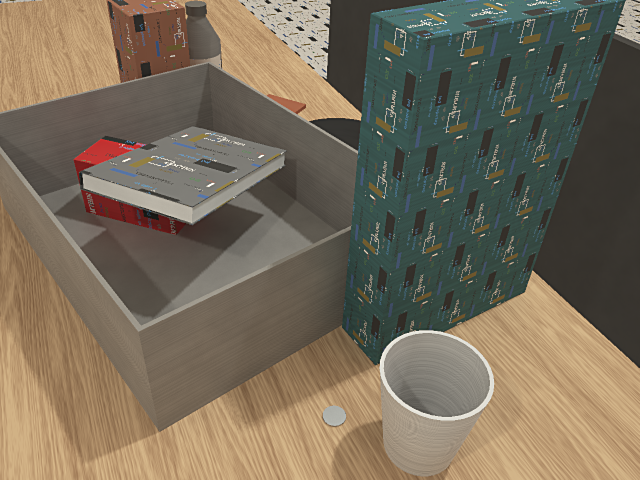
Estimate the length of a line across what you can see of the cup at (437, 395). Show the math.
Real size: about 11.0 cm
Opposite edges: (437, 331), (437, 473)
Apparent size = 473 - 331 = 142 px
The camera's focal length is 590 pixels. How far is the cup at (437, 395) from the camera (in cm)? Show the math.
Distance from the camera = focal length * real size / apparent size = 590 * 11.0 / 142 = 45.7 cm
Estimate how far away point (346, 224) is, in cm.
69.2
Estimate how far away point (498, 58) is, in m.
0.41
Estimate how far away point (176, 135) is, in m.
0.69
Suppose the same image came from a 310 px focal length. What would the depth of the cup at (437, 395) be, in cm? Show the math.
Distance from the camera = focal length * real size / apparent size = 310 * 11.0 / 142 = 24.0 cm
